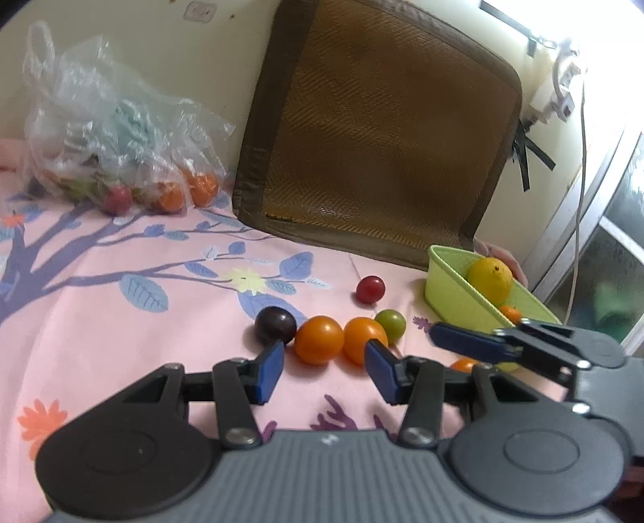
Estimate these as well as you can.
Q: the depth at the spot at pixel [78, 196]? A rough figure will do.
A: About 197 mm.
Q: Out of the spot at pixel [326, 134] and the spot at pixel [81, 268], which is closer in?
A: The spot at pixel [81, 268].
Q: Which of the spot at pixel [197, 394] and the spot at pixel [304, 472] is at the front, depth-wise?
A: The spot at pixel [304, 472].
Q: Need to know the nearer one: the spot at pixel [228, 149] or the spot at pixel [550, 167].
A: The spot at pixel [228, 149].
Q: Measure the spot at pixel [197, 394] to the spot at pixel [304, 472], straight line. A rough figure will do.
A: About 60 mm.
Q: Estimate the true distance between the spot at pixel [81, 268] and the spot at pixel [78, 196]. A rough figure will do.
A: About 103 mm.
